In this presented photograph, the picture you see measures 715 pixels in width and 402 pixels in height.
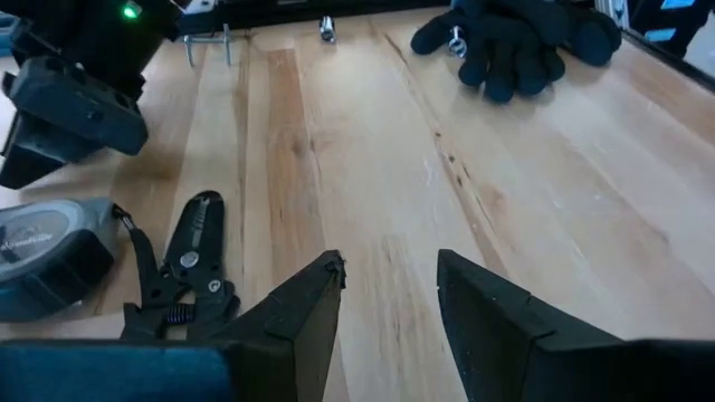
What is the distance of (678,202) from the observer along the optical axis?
207 millimetres

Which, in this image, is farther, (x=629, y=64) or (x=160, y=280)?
(x=629, y=64)

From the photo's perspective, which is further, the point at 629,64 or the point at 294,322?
the point at 629,64

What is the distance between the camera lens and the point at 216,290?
0.555ft

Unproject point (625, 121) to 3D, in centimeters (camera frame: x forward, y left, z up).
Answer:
(26.0, -19.3, 6.0)

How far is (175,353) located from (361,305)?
0.142m

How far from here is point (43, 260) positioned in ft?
0.508

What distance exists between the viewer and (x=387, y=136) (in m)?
0.257

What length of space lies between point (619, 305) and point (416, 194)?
4.50 inches

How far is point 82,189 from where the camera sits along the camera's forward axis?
23.2 centimetres

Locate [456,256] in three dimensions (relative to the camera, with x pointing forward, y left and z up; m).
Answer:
(0.102, -0.027, -0.015)

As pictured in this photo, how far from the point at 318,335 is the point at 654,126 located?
29.5cm

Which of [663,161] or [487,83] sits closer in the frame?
[663,161]

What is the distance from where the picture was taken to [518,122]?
26.4 cm

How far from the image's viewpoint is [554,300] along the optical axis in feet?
0.557

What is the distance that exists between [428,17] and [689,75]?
0.795 feet

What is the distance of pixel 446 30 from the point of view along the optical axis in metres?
0.340

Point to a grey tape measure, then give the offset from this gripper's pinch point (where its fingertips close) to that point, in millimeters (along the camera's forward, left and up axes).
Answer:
(45,257), offset (47, 148, -4)
